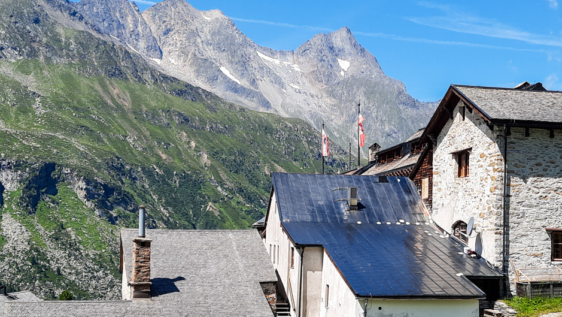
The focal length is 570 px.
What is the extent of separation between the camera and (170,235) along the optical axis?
3534 cm

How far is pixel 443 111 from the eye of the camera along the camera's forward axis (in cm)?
3292

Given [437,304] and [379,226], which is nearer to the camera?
[437,304]

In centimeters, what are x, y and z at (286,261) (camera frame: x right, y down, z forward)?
(34, 589, 3197)

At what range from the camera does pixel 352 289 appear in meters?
23.2

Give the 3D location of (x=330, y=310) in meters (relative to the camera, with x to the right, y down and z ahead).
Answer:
(2.38, 7.23, 26.46)

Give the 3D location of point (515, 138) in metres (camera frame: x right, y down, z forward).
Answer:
(11.55, -0.90, 27.99)

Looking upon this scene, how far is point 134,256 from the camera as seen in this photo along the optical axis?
92.0 ft

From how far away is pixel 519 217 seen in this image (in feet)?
91.3

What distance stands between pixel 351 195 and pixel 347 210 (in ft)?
2.94

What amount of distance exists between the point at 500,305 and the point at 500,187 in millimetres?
5821

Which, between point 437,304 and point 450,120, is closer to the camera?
point 437,304

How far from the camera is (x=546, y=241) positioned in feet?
91.0

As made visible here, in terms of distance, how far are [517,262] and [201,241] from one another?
18.4 meters

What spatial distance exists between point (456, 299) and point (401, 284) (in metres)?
2.32

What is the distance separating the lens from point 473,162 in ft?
97.9

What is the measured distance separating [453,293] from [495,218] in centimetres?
615

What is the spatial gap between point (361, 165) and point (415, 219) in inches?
1441

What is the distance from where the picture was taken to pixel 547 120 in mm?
27718

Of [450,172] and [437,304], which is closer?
[437,304]

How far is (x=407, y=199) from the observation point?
3540 centimetres
